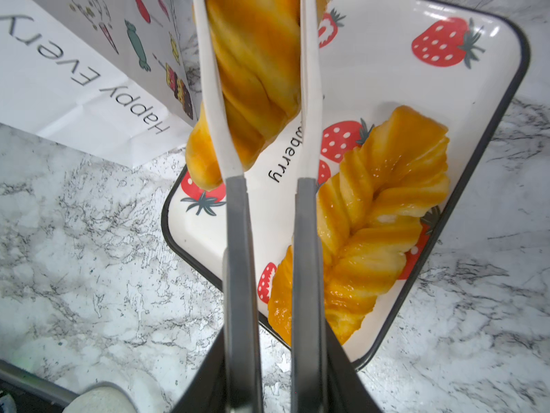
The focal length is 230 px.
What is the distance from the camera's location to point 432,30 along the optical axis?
0.765ft

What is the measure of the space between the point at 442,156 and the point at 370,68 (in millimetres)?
122

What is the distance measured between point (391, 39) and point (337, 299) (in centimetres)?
26.1

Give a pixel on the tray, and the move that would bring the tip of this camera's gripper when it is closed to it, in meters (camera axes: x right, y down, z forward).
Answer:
[494, 107], offset (0.201, -0.133, 0.109)

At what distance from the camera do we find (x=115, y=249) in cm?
31.5

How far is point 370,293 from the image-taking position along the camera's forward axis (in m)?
0.19

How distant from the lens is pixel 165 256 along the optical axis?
293 millimetres

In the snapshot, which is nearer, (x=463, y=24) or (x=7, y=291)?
(x=463, y=24)

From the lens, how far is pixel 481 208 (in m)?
0.21

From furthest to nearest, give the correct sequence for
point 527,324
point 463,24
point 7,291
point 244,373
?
point 7,291 → point 463,24 → point 527,324 → point 244,373

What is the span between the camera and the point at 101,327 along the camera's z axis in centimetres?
30.5

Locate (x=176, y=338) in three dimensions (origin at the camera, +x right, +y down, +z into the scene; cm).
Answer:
(-11.4, 14.3, 27.4)

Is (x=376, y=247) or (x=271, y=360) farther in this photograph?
(x=271, y=360)

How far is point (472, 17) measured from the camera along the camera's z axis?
0.21m

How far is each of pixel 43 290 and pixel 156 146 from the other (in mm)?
263

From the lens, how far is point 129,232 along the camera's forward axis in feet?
1.02

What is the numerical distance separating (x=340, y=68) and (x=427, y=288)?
233 millimetres

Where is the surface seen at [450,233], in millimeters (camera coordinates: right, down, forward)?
(164, 24, 213)
